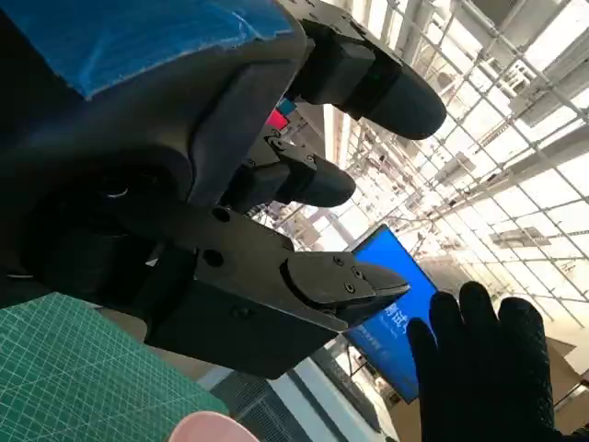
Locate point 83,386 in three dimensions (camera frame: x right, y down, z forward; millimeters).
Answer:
(-204, 158, 347)

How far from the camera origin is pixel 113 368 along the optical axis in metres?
0.402

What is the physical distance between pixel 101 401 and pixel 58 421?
5.7 cm

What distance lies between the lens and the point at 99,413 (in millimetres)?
342

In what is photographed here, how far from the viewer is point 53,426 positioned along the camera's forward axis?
293mm

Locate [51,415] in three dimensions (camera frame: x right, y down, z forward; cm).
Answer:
(-20.1, 16.0, 29.8)

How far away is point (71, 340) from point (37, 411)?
0.311ft

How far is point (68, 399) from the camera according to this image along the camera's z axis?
323 millimetres

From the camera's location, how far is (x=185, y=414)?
458mm

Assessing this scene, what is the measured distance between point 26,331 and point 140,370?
0.489ft

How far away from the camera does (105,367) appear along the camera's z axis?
0.393 metres

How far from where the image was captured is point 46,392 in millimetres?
307

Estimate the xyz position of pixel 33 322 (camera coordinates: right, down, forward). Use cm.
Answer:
(-25.2, 9.7, 34.7)

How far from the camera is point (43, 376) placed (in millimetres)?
317

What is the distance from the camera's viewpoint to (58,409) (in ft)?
1.007
